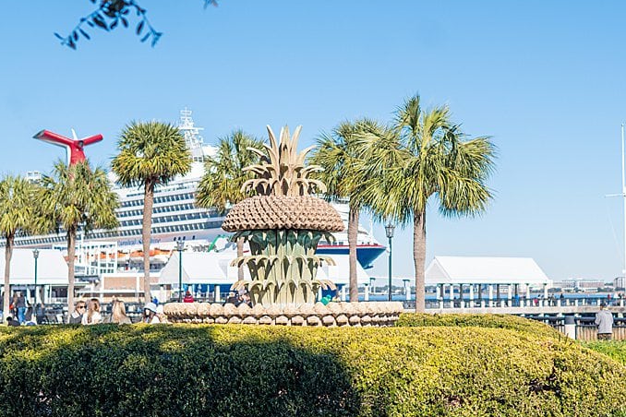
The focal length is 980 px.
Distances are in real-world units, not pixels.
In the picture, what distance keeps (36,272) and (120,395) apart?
43.3 m

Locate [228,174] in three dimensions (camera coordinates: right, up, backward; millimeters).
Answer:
(-3337, 1340, -39254)

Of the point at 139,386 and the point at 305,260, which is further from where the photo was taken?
the point at 305,260

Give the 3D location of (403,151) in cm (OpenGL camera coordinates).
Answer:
(238, 150, -2585)

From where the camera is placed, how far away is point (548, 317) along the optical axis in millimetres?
35595

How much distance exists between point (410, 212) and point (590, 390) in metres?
17.6

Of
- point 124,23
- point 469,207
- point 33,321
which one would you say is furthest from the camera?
point 33,321

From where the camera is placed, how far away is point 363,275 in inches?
3073

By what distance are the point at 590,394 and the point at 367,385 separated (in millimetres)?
2021

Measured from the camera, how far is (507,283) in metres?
64.2

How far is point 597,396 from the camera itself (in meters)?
8.58

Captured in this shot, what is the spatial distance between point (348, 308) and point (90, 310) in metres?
12.1

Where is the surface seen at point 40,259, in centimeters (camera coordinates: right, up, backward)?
(-1509, -282, -5571)

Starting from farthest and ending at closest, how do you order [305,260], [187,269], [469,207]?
1. [187,269]
2. [469,207]
3. [305,260]

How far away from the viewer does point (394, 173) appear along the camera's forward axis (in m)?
25.6

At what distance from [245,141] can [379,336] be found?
29.2 meters

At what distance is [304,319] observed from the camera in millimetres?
13093

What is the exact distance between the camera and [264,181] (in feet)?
47.6

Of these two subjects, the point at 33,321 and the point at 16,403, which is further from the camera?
the point at 33,321

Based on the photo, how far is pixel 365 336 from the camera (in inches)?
353

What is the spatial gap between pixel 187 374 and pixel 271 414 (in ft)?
2.54

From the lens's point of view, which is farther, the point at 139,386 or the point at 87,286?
the point at 87,286

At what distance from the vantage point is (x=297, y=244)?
14416 millimetres
